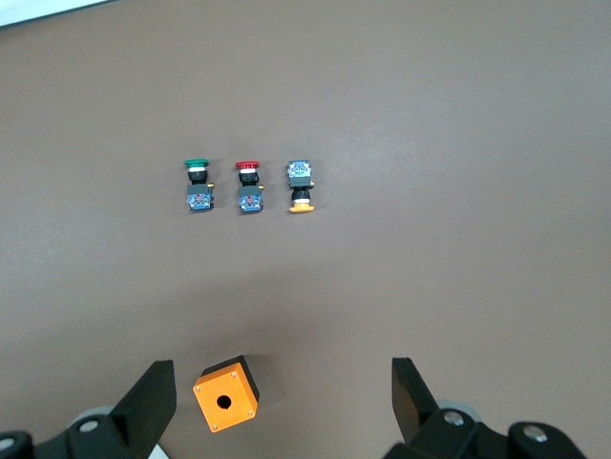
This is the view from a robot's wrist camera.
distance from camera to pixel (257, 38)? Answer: 57.9 centimeters
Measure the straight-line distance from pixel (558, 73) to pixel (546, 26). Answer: 7.6 centimeters
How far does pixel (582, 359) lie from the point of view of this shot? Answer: 61.7 centimeters
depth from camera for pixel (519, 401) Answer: 62.1 centimeters
